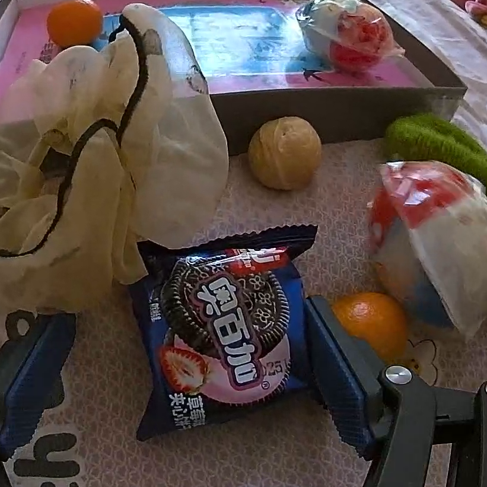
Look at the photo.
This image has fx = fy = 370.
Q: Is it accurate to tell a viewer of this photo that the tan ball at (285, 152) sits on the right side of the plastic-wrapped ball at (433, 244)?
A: No
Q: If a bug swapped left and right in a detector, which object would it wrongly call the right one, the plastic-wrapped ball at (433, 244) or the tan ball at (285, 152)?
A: The tan ball
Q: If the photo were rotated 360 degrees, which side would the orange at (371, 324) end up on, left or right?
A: Right
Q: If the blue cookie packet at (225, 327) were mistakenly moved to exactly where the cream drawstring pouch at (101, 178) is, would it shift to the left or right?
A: Left
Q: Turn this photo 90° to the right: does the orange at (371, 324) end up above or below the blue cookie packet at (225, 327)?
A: Below
